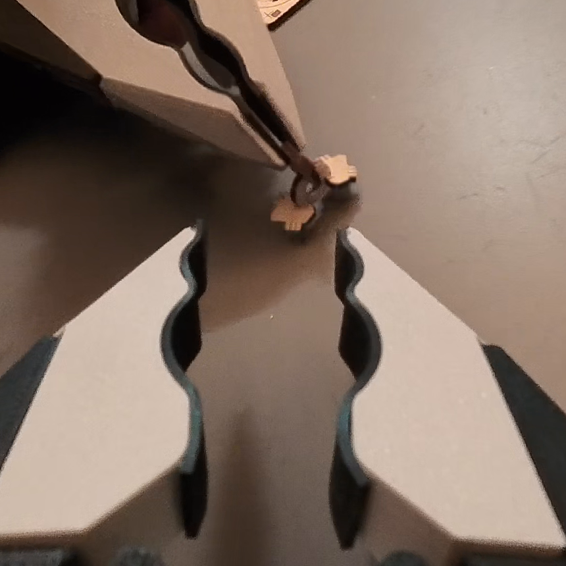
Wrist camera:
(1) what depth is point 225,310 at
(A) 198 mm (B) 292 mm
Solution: (A) 198 mm
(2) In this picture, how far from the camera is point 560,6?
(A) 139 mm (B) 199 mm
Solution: (B) 199 mm
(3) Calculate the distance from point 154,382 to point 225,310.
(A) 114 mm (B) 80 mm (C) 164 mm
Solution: (A) 114 mm
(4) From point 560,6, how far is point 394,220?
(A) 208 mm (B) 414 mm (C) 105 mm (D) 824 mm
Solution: (C) 105 mm
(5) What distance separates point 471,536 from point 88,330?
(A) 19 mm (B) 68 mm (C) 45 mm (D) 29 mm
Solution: (B) 68 mm
